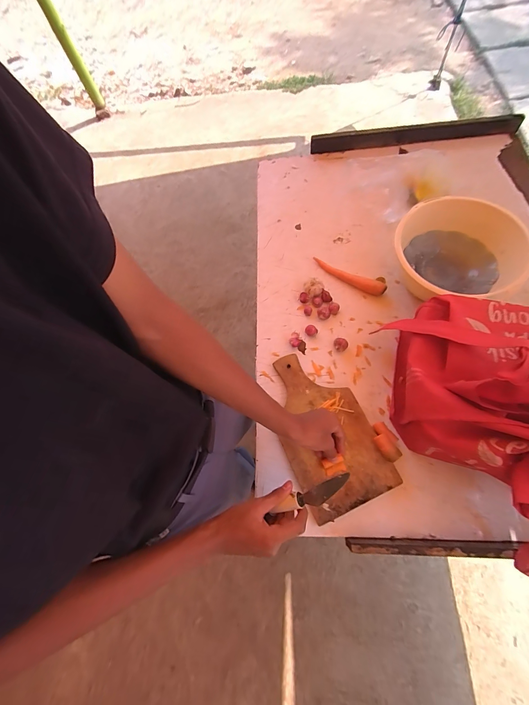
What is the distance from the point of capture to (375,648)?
98.0cm

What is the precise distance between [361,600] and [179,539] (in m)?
1.049

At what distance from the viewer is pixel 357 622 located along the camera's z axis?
103.0 cm

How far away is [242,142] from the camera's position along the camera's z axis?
83.81 inches

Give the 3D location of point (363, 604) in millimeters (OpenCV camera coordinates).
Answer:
(351, 896, 1058)

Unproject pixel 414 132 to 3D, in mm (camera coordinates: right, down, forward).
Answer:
(398, -585, 790)

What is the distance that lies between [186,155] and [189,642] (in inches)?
110.10

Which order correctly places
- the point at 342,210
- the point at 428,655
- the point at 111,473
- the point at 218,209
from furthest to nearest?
the point at 218,209
the point at 428,655
the point at 342,210
the point at 111,473

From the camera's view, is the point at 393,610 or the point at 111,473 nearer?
the point at 111,473

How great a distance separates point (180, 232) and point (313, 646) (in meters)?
2.096

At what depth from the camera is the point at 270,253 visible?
0.743m

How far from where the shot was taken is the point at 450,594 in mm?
1054

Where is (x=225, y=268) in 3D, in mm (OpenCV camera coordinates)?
(-228, -486, 1722)

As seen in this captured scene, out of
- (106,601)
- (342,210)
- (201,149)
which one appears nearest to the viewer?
(106,601)

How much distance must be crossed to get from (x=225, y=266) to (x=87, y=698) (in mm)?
1886

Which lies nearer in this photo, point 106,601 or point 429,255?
point 106,601

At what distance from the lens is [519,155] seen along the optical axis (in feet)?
2.542

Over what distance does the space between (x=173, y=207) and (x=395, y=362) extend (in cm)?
187.5

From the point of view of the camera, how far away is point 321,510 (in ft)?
1.647

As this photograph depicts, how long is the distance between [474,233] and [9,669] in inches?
37.24

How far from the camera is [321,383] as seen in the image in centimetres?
60.0

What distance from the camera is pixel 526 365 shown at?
0.355 metres

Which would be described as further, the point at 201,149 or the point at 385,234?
the point at 201,149
